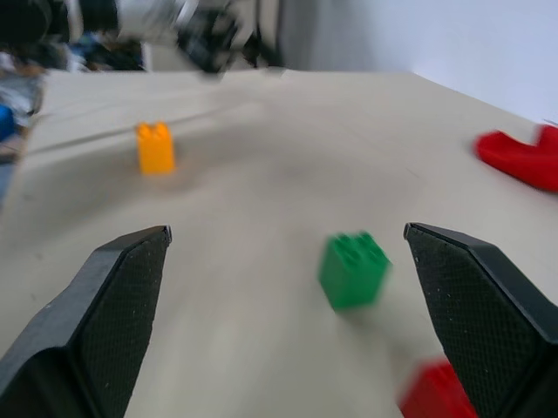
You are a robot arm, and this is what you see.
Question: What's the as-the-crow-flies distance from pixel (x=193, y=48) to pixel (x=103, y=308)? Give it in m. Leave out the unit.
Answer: 0.317

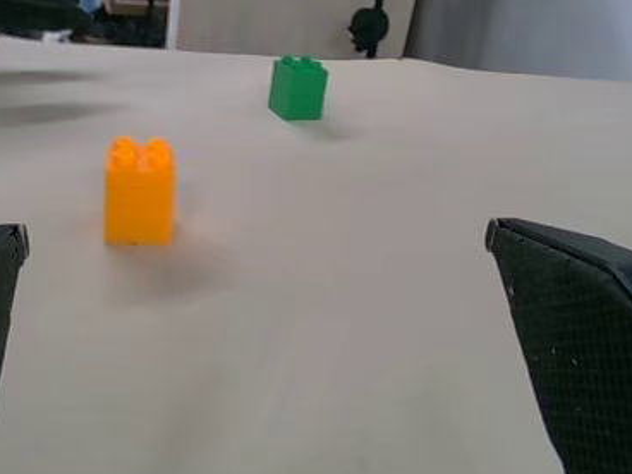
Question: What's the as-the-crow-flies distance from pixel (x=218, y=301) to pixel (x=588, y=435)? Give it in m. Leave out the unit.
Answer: 0.198

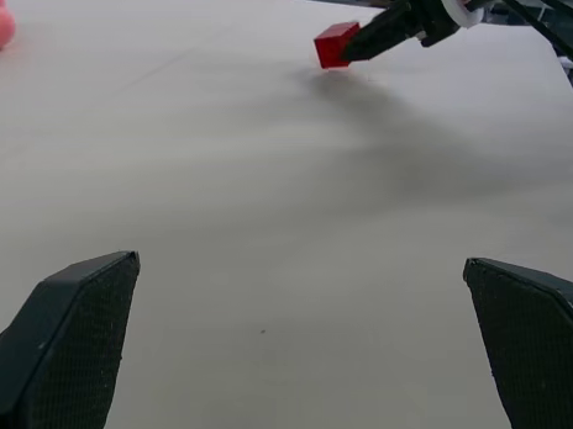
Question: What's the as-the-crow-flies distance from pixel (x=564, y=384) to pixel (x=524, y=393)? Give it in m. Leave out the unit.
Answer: 0.011

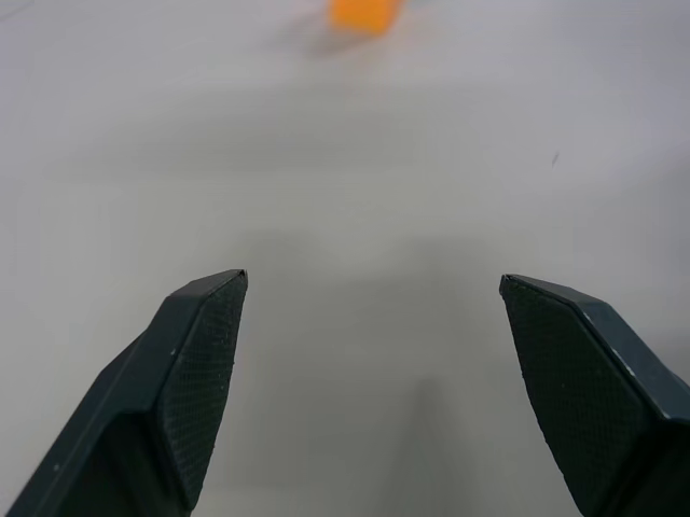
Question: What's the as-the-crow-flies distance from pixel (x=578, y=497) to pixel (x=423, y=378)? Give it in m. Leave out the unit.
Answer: 0.040

